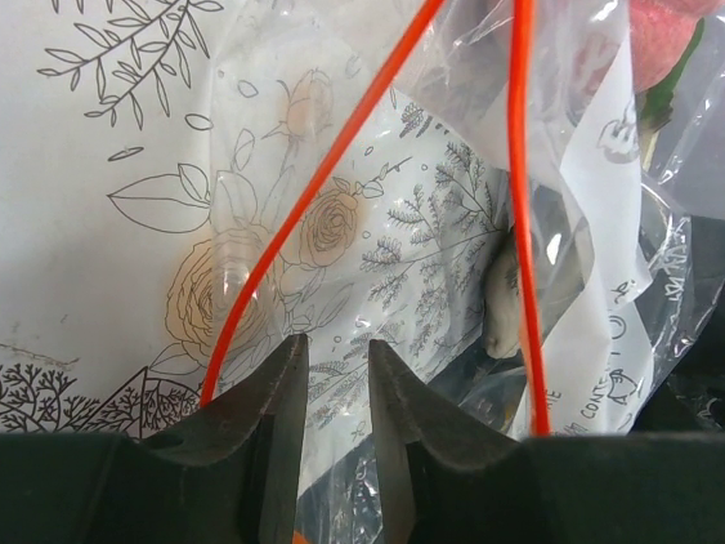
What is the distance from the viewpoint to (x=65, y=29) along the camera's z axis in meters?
0.088

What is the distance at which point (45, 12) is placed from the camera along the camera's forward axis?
0.085 metres

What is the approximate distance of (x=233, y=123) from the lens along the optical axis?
0.122 metres

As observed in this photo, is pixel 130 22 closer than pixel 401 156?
Yes

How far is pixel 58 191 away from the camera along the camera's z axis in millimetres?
96

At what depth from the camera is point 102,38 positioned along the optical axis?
9.3 cm

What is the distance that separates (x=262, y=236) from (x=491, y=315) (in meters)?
0.173

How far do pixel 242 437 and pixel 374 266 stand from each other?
0.399ft

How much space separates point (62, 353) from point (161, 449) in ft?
0.180

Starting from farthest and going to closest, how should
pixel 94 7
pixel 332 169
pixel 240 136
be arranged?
1. pixel 332 169
2. pixel 240 136
3. pixel 94 7

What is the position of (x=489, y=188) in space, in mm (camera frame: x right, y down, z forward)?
(61, -40, 245)

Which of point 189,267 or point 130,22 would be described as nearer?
point 130,22

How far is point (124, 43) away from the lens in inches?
3.81

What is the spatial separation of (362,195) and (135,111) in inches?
3.25

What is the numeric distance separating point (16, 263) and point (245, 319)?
6.4cm

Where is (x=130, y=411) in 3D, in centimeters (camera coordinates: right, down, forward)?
(-6.0, 3.6, 12.6)

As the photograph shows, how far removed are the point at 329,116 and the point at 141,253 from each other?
2.60 inches

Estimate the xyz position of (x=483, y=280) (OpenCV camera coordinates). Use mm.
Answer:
(66, 5, 279)

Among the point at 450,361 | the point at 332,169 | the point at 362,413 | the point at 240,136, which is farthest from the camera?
the point at 450,361

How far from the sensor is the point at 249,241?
138 millimetres

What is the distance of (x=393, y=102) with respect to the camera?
0.549ft

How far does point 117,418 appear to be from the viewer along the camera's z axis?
123 millimetres

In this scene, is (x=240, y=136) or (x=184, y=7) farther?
(x=240, y=136)
